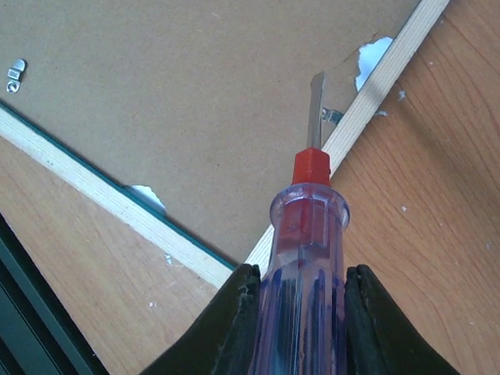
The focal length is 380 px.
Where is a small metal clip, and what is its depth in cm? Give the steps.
Location: (17, 69)
Opposite edges: (9, 92), (20, 60)
Span in the image = √((20 - 9)² + (92 - 60)²) = 34 px
Real span ≈ 2.3 cm
Depth = focal length × real span / span in the image = 380 × 2.3 / 34 = 25.7 cm
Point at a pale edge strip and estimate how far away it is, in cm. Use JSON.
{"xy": [260, 252], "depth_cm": 23.9}
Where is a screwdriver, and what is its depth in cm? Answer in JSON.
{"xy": [301, 326], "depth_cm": 8.1}
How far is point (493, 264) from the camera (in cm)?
24.6
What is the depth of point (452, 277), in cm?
24.7
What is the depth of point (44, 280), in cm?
25.8
